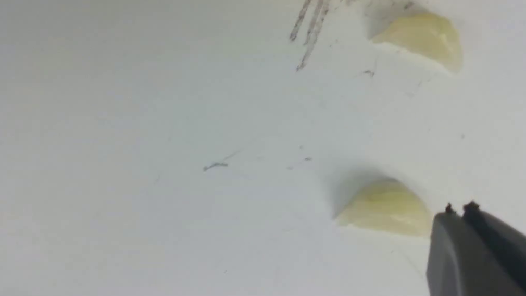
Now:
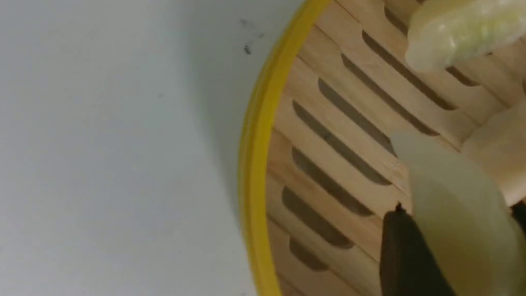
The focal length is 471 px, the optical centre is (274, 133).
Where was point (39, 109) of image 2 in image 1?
out of view
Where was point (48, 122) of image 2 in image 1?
out of view
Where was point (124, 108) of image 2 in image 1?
out of view
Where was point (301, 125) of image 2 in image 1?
out of view
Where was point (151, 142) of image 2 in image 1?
out of view
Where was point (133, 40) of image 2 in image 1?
out of view
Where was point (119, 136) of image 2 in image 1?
out of view
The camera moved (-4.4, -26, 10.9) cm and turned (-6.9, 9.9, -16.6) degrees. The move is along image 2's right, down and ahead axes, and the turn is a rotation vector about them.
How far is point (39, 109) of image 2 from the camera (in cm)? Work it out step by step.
Same point in image 1: out of view, so can't triangulate
Estimated depth ≈ 19.8 cm
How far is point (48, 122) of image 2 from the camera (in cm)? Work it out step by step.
Same point in image 1: out of view, so can't triangulate
Estimated depth ≈ 19.8 cm
